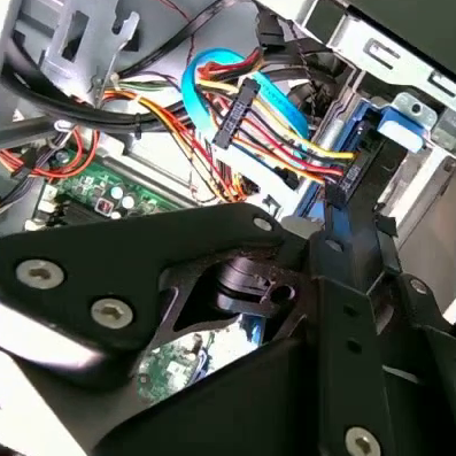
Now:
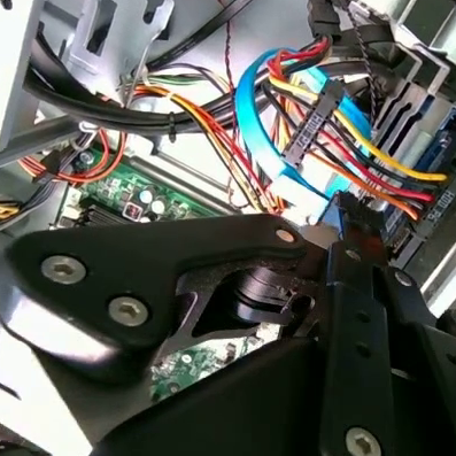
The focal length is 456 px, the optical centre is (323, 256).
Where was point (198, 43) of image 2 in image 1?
[165, 54]
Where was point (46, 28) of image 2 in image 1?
[27, 39]
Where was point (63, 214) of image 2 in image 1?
[40, 208]
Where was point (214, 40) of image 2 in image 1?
[179, 52]
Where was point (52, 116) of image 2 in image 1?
[29, 116]
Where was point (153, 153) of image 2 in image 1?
[124, 153]
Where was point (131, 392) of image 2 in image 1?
on the gripper
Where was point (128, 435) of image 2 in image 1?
on the gripper
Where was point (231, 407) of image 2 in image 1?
on the gripper
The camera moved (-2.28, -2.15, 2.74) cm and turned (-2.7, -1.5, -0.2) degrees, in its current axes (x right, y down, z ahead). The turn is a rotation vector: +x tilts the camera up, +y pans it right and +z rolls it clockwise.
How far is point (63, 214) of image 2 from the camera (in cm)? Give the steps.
In image 1: (40, 208)
Lens distortion: small
With the camera's turn undone = (40, 208) rotated by (2.7, 1.5, 0.2) degrees = (55, 186)
Parallax in y = 186 - 214 = -28 px
Pixels from centre = 186 - 256 = -70 px
Depth = (focal length * move down - pixels from centre * move ahead) / parallax = (456 * (-2.15) - (-70) * 2.74) / (-28) = (-980.4 - (-191.8)) / (-28) = -788.6 / (-28) = 28.2 cm
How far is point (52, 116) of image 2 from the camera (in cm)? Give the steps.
In image 1: (29, 116)
Lens distortion: small
With the camera's turn undone = (29, 116) rotated by (2.7, 1.5, 0.2) degrees = (42, 94)
Parallax in y = 94 - 116 = -22 px
Pixels from centre = 94 - 256 = -162 px
Depth = (focal length * move down - pixels from centre * move ahead) / parallax = (456 * (-2.15) - (-162) * 2.74) / (-22) = (-980.4 - (-443.88)) / (-22) = -536.52 / (-22) = 24.4 cm
